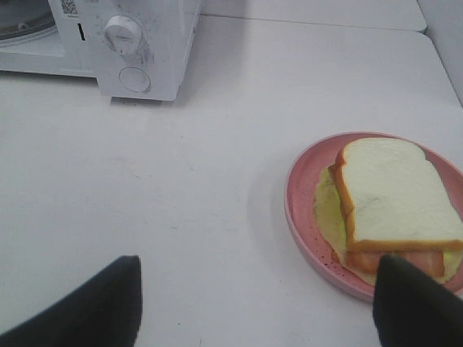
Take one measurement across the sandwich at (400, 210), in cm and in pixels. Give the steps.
True span ≈ 12.7 cm
Edges: (330, 245), (445, 189)
Span in pixels = √((445 − 330)² + (245 − 189)²) = 128 px
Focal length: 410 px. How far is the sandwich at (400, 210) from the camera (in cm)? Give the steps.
Depth = focal length × true span / span in pixels = 410 × 12.7 / 128 = 40.7 cm
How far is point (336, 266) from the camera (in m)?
0.39
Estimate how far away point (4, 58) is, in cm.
47.8
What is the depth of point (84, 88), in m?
0.55
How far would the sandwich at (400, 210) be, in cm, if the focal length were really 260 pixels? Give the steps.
Depth = focal length × true span / span in pixels = 260 × 12.7 / 128 = 25.8 cm
